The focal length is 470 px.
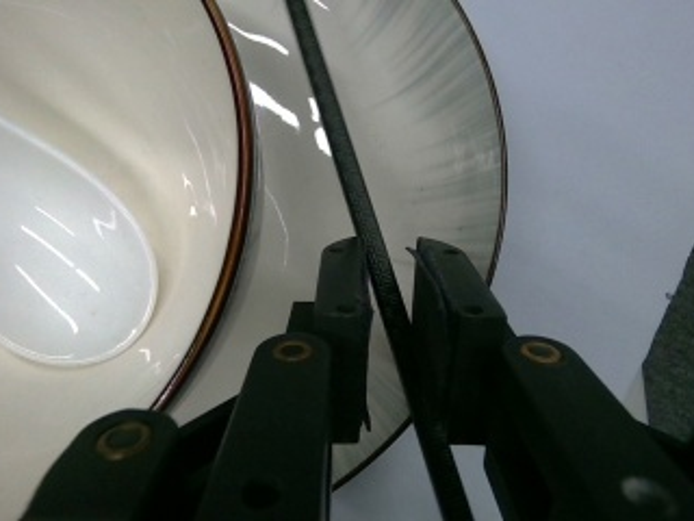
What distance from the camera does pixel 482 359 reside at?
75 millimetres

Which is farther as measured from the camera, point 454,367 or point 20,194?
point 20,194

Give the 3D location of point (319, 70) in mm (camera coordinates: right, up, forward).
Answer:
(-7, 53, 130)

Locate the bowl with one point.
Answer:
[161, 87]

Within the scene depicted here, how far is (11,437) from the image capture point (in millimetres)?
119

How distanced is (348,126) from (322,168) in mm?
14

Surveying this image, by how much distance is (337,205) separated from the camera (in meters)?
0.133

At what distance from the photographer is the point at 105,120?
12.1 cm

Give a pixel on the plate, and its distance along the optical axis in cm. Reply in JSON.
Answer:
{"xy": [421, 120], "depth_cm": 12.7}

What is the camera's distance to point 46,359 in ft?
0.362

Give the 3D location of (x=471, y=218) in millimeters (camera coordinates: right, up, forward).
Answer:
(31, 11, 117)

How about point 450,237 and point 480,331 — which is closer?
point 480,331

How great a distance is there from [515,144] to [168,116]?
103 millimetres

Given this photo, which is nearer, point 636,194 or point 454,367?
point 454,367

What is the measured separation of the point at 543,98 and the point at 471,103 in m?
0.046

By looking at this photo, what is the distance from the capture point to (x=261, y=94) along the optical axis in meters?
0.135

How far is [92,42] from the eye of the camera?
0.114 m

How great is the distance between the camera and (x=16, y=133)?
9.9 cm
